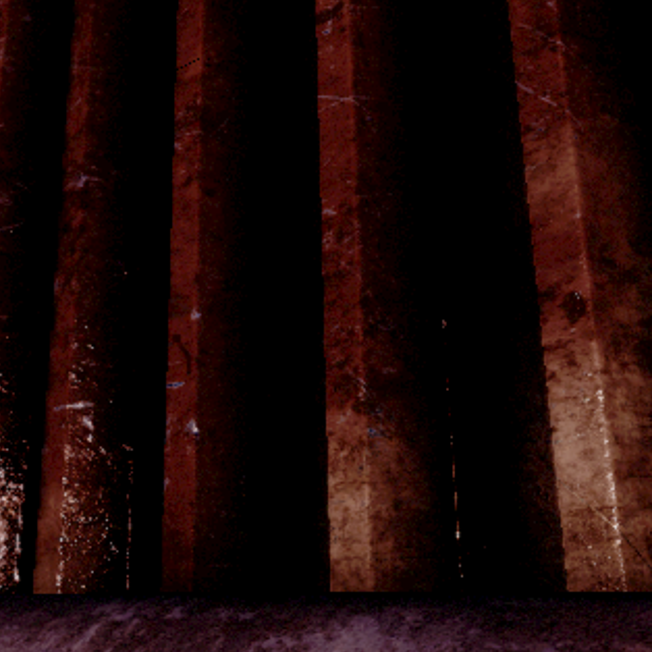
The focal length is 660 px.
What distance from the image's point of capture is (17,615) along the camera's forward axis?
1.14 m

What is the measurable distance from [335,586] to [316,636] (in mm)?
623

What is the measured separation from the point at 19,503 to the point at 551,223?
1.86 metres

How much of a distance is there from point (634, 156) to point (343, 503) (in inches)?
39.3

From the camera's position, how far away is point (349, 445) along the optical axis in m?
1.56

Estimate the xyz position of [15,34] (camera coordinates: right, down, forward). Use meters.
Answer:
(-1.29, -1.17, 2.86)

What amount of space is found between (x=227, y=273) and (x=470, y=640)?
1.40 meters

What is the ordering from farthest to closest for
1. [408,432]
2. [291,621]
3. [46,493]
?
[46,493]
[408,432]
[291,621]

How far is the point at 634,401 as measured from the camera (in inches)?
54.3

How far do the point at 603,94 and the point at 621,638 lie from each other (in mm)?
1290

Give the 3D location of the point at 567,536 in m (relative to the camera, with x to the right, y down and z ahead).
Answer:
(0.47, 0.42, 1.29)

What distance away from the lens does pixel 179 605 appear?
105 centimetres

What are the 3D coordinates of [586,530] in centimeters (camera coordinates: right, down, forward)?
(50, 40, 128)

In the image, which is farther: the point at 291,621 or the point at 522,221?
the point at 522,221

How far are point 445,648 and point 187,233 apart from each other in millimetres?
1517

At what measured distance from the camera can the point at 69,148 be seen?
242 centimetres

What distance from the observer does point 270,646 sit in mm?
856

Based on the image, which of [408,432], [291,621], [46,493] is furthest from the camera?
[46,493]

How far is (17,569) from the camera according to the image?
2078mm

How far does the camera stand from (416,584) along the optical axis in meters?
1.45

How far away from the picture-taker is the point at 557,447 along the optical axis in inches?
53.7
